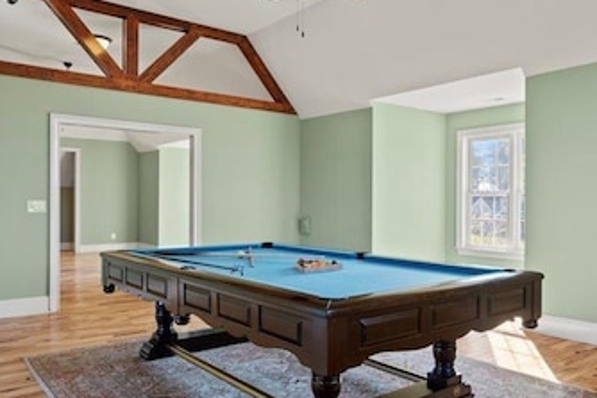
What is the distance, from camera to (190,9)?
222 inches

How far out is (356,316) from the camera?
1961 mm

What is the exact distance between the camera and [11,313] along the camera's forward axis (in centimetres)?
539

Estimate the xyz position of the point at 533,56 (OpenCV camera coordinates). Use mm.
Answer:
(2112, -1278, 4383)

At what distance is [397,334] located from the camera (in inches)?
82.4

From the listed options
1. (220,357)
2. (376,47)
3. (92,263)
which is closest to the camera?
(220,357)

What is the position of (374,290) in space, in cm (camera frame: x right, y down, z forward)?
(37, 43, 238)

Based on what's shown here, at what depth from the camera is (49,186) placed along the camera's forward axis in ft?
18.2

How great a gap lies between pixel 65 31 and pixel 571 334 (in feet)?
20.5

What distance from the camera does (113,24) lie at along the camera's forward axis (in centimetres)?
605

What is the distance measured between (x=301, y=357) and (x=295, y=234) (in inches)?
213

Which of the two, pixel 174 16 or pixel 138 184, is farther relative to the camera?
pixel 138 184

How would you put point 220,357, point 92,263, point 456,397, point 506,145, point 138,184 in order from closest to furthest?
point 456,397 → point 220,357 → point 506,145 → point 92,263 → point 138,184

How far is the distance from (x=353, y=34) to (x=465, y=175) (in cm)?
269

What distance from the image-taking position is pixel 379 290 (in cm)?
236

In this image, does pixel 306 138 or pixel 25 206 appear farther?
pixel 306 138

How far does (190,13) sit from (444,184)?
3.93 m

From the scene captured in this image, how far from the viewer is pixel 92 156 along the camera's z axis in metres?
11.4

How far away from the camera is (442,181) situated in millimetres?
7062

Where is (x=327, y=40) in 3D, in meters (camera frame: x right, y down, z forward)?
(0.36, -1.78, 5.75)

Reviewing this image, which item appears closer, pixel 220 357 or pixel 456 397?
pixel 456 397

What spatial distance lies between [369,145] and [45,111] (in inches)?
141

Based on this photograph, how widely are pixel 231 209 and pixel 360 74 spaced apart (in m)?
2.43
